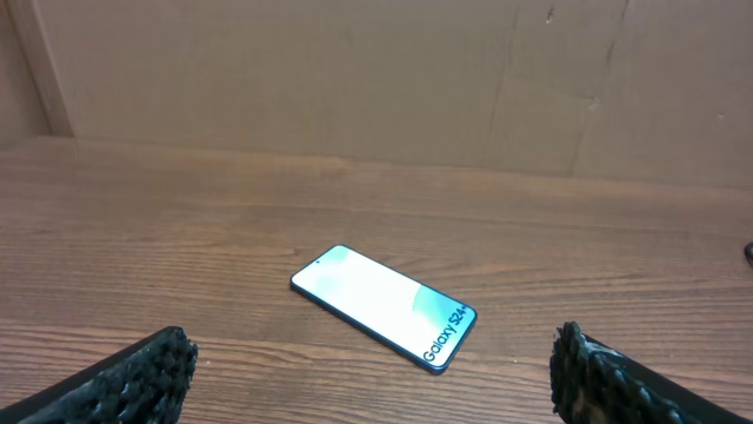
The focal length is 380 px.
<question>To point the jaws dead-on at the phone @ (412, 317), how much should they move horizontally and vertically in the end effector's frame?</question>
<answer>2.9 cm right, 14.6 cm down</answer>
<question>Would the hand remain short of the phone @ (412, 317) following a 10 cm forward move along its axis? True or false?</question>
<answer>true</answer>
